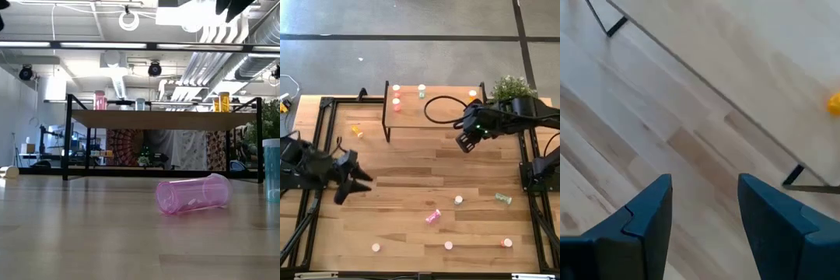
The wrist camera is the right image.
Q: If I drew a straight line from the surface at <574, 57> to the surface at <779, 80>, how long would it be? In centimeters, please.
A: ~35.7 cm
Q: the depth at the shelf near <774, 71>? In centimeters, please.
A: ~28.3 cm
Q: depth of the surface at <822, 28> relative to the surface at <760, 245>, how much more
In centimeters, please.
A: ~20.9 cm
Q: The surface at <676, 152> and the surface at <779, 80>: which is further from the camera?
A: the surface at <676, 152>
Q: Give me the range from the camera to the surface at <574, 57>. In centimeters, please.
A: ~43.6 cm
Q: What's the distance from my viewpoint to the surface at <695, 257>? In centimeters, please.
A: ~38.4 cm
